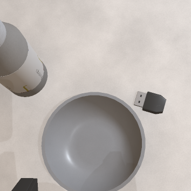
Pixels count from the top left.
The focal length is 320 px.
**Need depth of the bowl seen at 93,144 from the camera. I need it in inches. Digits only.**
11.8

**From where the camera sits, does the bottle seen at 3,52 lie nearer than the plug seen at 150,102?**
Yes.

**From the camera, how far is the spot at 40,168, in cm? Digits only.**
30.4

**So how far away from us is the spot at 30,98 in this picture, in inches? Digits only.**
12.8

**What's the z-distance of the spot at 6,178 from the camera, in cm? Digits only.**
30.5

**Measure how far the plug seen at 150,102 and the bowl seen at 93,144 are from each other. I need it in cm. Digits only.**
6.7

